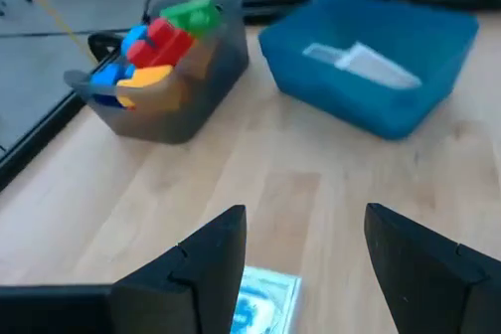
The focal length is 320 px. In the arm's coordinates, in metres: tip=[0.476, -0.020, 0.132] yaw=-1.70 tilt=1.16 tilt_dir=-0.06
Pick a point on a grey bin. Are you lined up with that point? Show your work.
Grey bin: pixel (186, 100)
Spot straight below the gripper: below the image
Gap right in the image: about -0.113 m
Gap up in the image: about 0.212 m
Image right, in the arm's axes = (cos(yaw), sin(yaw)) = (cos(-1.70), sin(-1.70)) = (-0.129, -0.992)
Image up, in the arm's axes = (-sin(yaw), cos(yaw)) = (0.992, -0.129)
Move = gap right * image right + gap up * image up = -0.113 * (-0.129, -0.992) + 0.212 * (0.992, -0.129) = (0.225, 0.085) m
Goal = tip + move = (0.476, -0.020) + (0.225, 0.085) = (0.701, 0.065) m
Distance to move = sqrt(0.225^2 + 0.085^2) = 0.241 m
Lined up (within 0.02 m)? 0.241 >= 0.02, so no
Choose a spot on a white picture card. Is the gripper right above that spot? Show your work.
White picture card: pixel (265, 298)
Spot straight below the gripper: below the image
Gap right in the image: about -0.033 m
Gap up in the image: about 0.020 m
Image right, in the arm's axes = (cos(yaw), sin(yaw)) = (cos(-1.70), sin(-1.70)) = (-0.129, -0.992)
Image up, in the arm's axes = (-sin(yaw), cos(yaw)) = (0.992, -0.129)
Move = gap right * image right + gap up * image up = -0.033 * (-0.129, -0.992) + 0.020 * (0.992, -0.129) = (0.024, 0.030) m
Goal = tip + move = (0.476, -0.020) + (0.024, 0.030) = (0.500, 0.010) m
Distance to move = sqrt(0.024^2 + 0.030^2) = 0.038 m
Lined up (within 0.02 m)? 0.038 >= 0.02, so no
